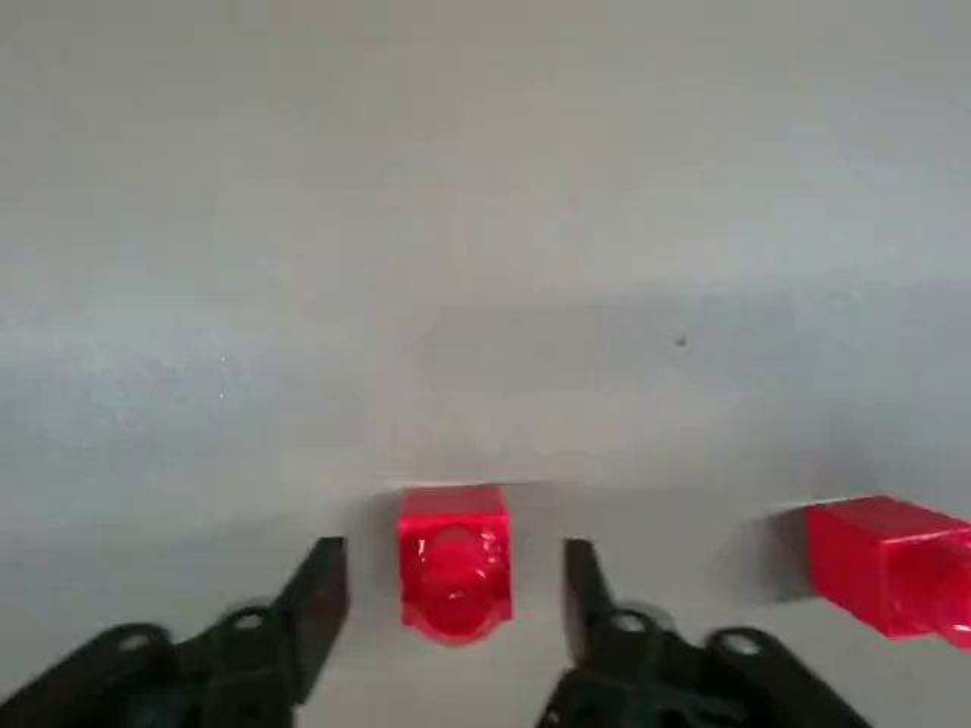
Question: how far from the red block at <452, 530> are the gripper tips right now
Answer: About 1.3 cm.

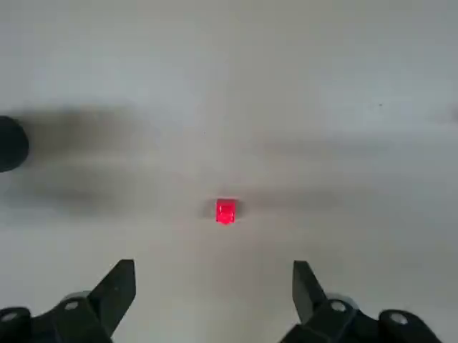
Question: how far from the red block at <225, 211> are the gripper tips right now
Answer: About 30.2 cm.

